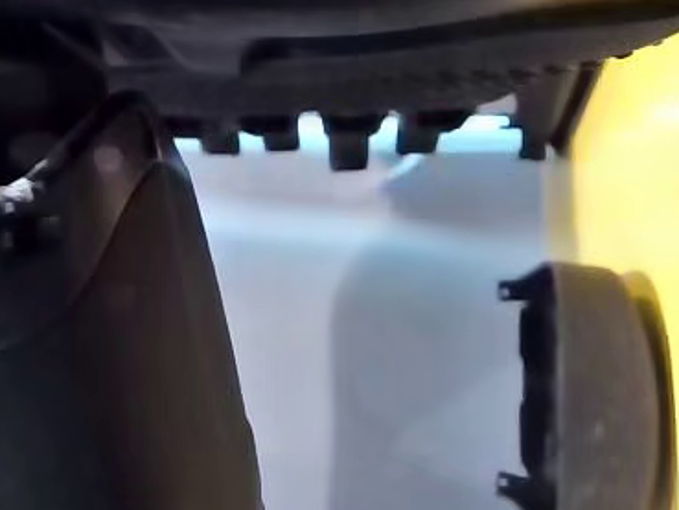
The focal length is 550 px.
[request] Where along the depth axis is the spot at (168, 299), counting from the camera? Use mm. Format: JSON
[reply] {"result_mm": 64}
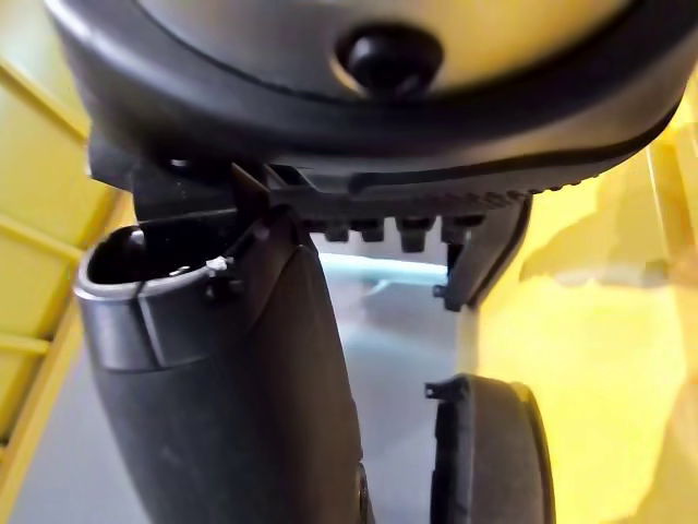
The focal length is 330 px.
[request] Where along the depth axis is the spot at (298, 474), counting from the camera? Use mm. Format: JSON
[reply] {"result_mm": 64}
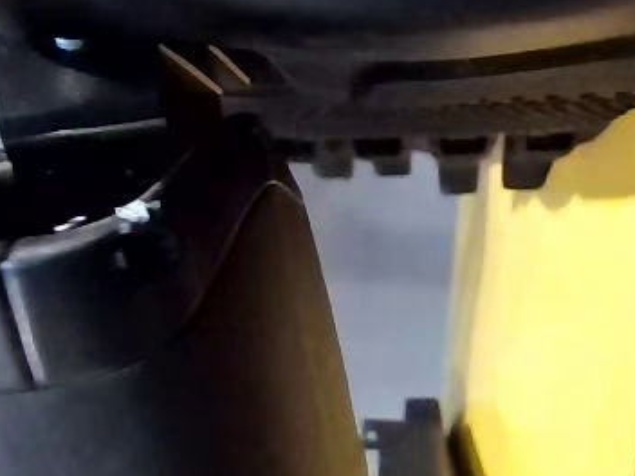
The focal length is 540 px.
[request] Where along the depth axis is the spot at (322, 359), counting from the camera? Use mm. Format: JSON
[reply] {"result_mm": 77}
